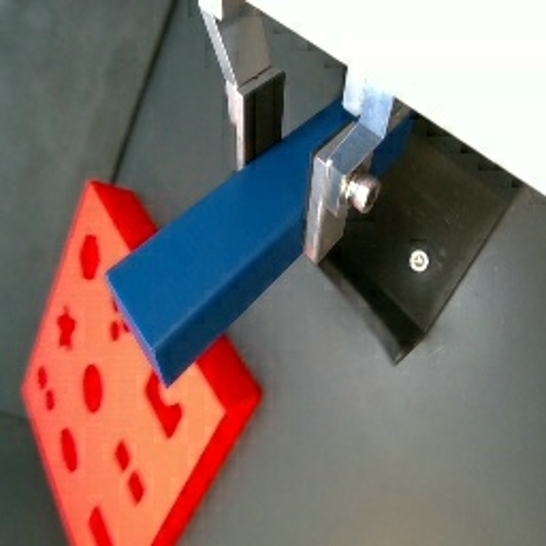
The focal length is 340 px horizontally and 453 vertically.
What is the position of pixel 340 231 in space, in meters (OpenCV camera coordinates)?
(0.032, -0.014, 0.147)

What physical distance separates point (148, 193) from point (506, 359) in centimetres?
32.9

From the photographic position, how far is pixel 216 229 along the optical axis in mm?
136

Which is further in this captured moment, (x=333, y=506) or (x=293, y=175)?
(x=333, y=506)

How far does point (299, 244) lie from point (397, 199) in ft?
0.32

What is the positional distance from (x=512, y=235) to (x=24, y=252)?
477 mm

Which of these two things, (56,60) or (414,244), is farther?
(56,60)

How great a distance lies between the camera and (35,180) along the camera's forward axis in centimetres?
37.1

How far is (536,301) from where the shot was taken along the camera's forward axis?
17.9cm

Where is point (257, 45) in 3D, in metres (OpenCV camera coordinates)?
(-0.004, -0.071, 0.137)

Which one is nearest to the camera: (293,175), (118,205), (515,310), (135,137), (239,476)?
(293,175)

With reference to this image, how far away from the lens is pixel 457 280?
19.3 centimetres

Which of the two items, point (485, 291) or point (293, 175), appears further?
point (485, 291)

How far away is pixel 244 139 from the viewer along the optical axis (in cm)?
14.8

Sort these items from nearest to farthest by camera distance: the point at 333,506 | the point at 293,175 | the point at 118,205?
the point at 293,175, the point at 333,506, the point at 118,205

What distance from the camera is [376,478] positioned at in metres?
0.22

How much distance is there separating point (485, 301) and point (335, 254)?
88mm

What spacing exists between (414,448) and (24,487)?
0.48 metres

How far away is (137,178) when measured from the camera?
1.203 ft

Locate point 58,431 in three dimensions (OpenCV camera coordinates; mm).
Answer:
(-223, 126, 354)

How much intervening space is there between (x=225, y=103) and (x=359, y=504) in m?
0.27

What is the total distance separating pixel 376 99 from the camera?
10.4cm

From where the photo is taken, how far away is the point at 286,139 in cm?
16.6
